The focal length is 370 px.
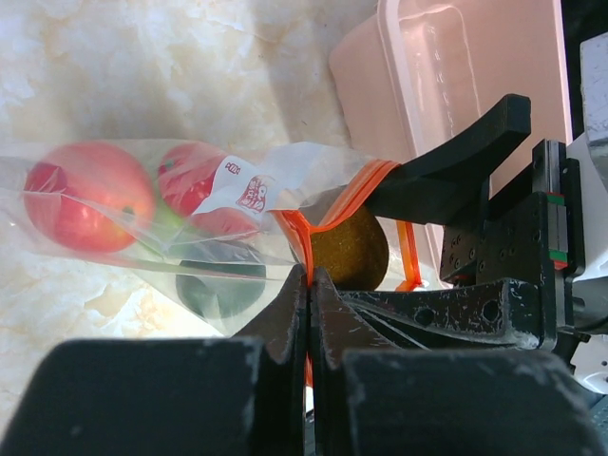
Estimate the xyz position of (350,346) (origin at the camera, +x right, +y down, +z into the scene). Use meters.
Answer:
(0.008, 0.024, 0.076)

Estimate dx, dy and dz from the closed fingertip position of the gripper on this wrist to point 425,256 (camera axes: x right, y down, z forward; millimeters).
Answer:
(117, 9, 227)

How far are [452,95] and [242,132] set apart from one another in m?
0.290

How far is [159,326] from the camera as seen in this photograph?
0.390 m

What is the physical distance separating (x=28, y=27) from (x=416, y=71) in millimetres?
410

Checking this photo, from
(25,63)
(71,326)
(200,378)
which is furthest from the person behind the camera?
(71,326)

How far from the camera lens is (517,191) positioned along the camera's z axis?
0.598 feet

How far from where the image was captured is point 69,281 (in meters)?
0.348

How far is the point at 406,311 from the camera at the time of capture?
0.537 feet

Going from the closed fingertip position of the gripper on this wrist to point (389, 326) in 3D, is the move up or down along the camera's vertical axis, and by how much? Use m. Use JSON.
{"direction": "down", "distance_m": 0.027}

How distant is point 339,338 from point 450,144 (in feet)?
0.454

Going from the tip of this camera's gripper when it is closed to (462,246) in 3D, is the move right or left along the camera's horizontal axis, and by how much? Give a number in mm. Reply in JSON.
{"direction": "right", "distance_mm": 82}

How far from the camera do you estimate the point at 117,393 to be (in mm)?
31

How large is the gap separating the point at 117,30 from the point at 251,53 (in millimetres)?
125

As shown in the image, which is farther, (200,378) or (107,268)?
(107,268)

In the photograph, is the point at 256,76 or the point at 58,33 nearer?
the point at 58,33

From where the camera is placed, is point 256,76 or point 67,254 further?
point 256,76

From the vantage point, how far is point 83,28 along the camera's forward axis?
0.320 metres

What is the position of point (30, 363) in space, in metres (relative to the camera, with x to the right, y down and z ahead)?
(-0.261, 0.127, 0.345)

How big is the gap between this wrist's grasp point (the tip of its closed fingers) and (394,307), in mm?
46

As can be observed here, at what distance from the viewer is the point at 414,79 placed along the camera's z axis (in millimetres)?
476

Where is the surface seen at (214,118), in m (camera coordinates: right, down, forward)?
(-0.097, -0.113, 0.379)

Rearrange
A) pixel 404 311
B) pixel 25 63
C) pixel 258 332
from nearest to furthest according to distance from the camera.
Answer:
pixel 258 332 < pixel 404 311 < pixel 25 63

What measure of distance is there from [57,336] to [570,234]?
1.352ft

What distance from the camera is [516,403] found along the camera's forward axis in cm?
3.1

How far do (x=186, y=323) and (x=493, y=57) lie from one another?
46.4 cm

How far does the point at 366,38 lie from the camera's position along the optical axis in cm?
32.3
